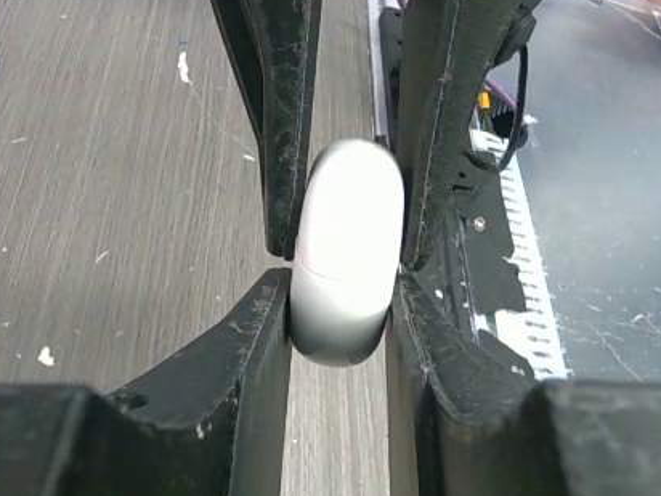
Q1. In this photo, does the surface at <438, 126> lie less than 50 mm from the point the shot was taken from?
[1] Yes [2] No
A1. 2

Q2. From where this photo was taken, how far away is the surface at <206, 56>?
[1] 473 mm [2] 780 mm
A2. 1

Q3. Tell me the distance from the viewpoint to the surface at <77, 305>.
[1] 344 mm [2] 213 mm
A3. 1

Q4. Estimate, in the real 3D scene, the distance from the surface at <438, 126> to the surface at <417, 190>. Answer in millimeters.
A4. 14 mm

